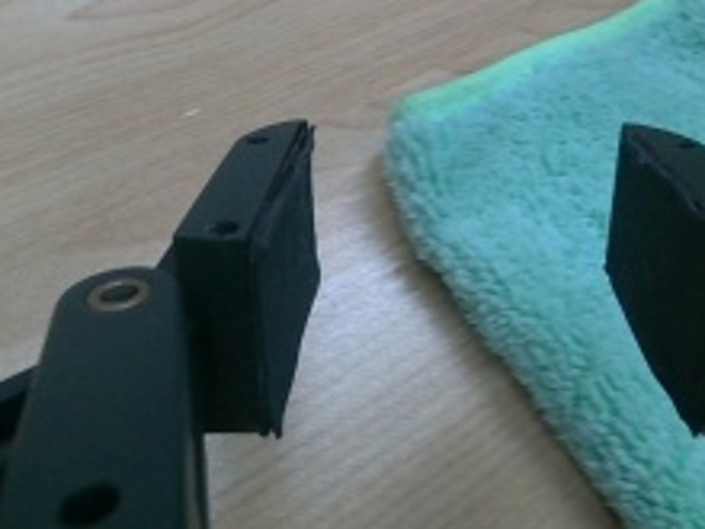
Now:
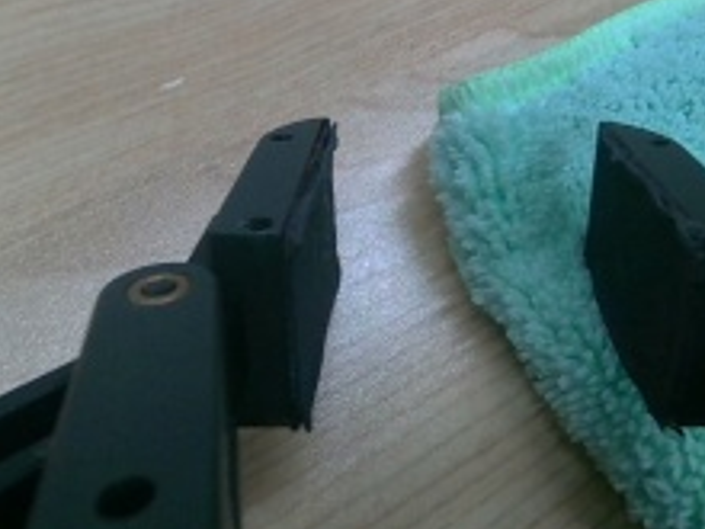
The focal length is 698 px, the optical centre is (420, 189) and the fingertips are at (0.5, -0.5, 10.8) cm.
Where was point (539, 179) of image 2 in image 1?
[462, 167]
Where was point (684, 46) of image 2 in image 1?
[572, 73]
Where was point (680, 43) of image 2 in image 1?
[570, 71]
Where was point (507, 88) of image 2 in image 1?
[435, 102]
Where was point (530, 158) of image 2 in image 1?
[454, 152]
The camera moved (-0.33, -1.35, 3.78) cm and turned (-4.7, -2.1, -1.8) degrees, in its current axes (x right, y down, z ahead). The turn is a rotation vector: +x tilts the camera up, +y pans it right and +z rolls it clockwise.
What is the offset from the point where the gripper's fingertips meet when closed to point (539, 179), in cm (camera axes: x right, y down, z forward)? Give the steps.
Match in image 1: (462, 167)
Lens distortion: small
With the camera's turn undone = (462, 167) rotated by (4.7, 2.1, 1.8) degrees = (490, 111)
Disparity in y = 111 - 179 = -68 px
Pixels from centre = 111 - 189 = -78 px
Depth = (focal length * move down - pixels from centre * move ahead) / disparity = (698 * (-1.35) - (-78) * 3.78) / (-68) = (-942.3 - (-294.84)) / (-68) = -647.46 / (-68) = 9.5 cm
Right of the camera = (x - centre x) * depth / focal length = (539 - 420) * 9.5 / 698 = 1.6 cm
Down from the camera = (y - centre y) * depth / focal length = (179 - 189) * 9.5 / 698 = -0.1 cm
Offset = (right, down, depth) - fingertips = (1.6, -0.1, 9.5) - (0.5, -0.5, 10.8) = (1.1, 0.4, -1.3) cm
Between the fingers? yes
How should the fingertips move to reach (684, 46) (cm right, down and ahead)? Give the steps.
Match in image 1: (572, 73)
Lens distortion: small
With the camera's turn undone = (572, 73) rotated by (4.7, 2.1, 1.8) degrees = (606, 17)
Disparity in x = 606 - 684 = -78 px
Pixels from centre = 606 - 420 = 186 px
Depth = (focal length * move right - pixels from centre * move ahead) / disparity = (698 * (-0.33) - 186 * 3.78) / (-78) = (-230.34 - 703.08) / (-78) = -933.42 / (-78) = 12.0 cm
Right of the camera = (x - centre x) * depth / focal length = (684 - 420) * 12.0 / 698 = 4.5 cm
Down from the camera = (y - centre y) * depth / focal length = (46 - 189) * 12.0 / 698 = -2.5 cm
Offset = (right, down, depth) - fingertips = (4.5, -2.5, 12.0) - (0.5, -0.5, 10.8) = (4.0, -2.0, 1.2) cm
Between the fingers? no
